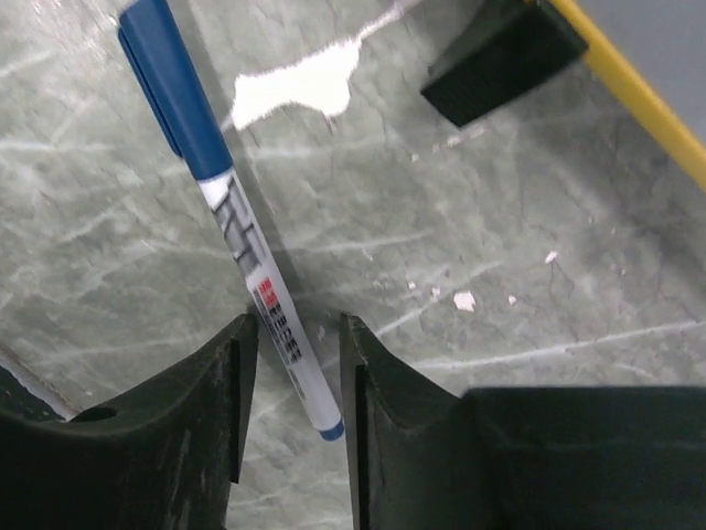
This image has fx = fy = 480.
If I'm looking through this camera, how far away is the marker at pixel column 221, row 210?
12.1 cm
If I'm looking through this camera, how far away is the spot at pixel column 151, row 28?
10.0 cm
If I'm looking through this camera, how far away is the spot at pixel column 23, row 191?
12.2 cm
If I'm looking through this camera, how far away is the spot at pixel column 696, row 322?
16.8 cm
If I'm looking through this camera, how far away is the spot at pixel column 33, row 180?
12.1 cm
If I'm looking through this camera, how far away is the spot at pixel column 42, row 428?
3.8 cm
